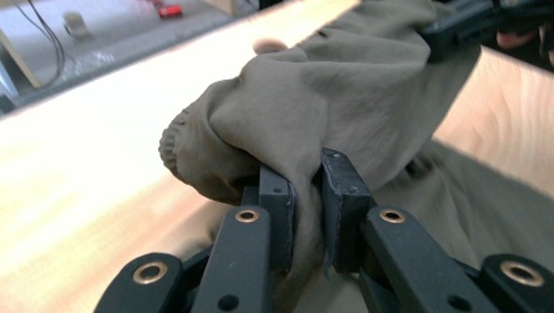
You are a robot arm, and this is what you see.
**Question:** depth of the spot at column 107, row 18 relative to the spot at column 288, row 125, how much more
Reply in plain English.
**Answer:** That's about 1.520 m.

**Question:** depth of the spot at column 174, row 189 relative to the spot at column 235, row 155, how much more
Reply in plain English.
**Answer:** That's about 0.133 m.

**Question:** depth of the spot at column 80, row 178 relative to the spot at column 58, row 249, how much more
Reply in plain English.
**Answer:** That's about 0.039 m.

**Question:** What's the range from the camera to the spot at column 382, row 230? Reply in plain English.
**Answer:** Roughly 0.066 m from the viewpoint.

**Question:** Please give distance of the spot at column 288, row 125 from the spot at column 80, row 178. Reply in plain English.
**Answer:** Roughly 0.228 m.

